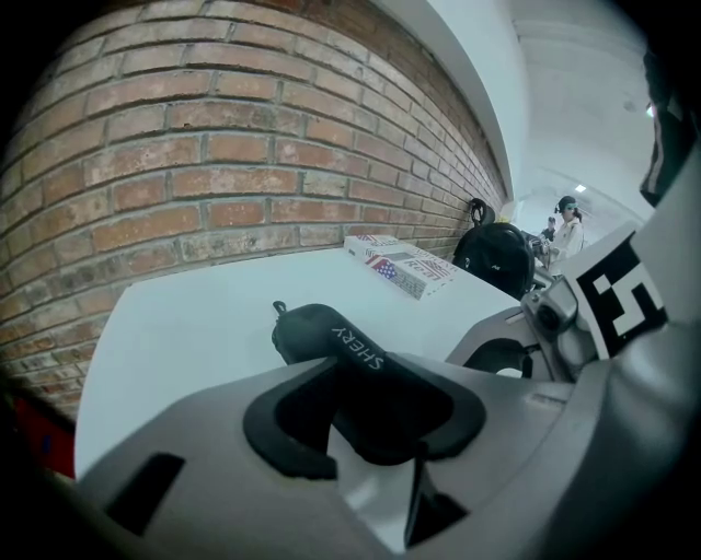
- Looking at this photo, what's the depth of the spot at pixel (410,345)? Use a full sentence.
- The camera sees the spot at pixel (410,345) at a depth of 201 mm.
- Looking at this photo, what's the depth of the spot at pixel (209,351)? Use a full sentence.
- The camera sees the spot at pixel (209,351) at a depth of 136 mm.
- Looking at this photo, what's the depth of the spot at pixel (404,258)? Use a full sentence.
- The camera sees the spot at pixel (404,258) at a depth of 363 mm.
- Looking at this photo, what's the depth of the spot at pixel (495,205)? Use a full sentence.
- The camera sees the spot at pixel (495,205) at a depth of 1437 mm.
